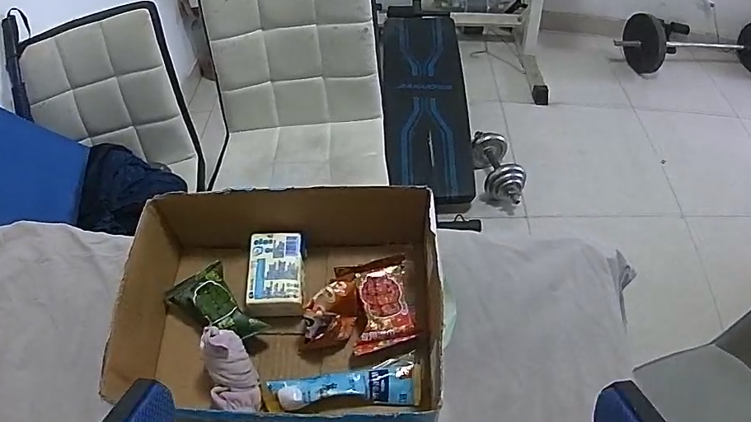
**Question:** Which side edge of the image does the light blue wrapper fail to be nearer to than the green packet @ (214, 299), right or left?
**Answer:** Left.

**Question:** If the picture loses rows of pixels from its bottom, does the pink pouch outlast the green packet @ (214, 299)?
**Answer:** No.

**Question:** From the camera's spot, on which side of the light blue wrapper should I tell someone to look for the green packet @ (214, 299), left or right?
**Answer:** Left.

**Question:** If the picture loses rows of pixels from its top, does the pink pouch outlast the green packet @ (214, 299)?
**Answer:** Yes.

